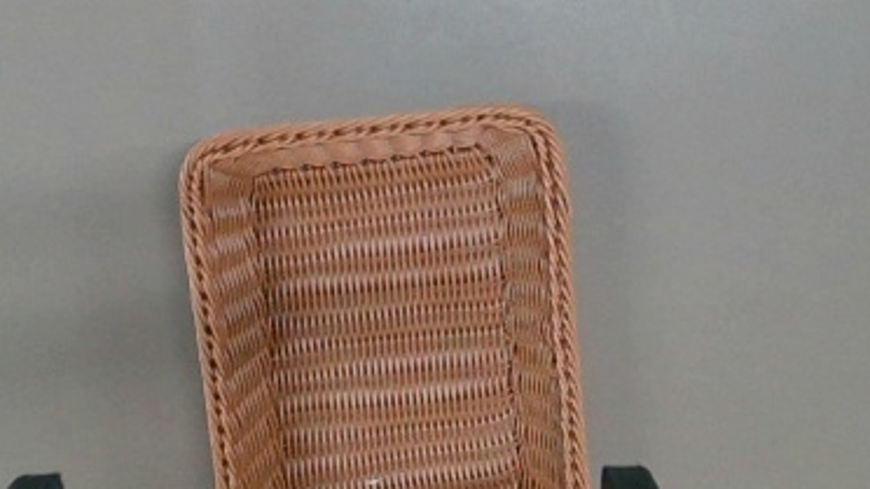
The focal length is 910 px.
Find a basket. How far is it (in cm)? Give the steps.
Position in the image: (382, 258)
Edges: (208, 386), (575, 351)
Apparent size = sqrt((575 - 208)**2 + (386 - 351)**2) = 369 px
True size ~ 24.1 cm
Distance from the camera = focal length * true size / apparent size = 910 * 24.1 / 369 = 59.4 cm
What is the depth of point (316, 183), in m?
0.627
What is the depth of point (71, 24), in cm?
61.4
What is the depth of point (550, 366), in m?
0.601
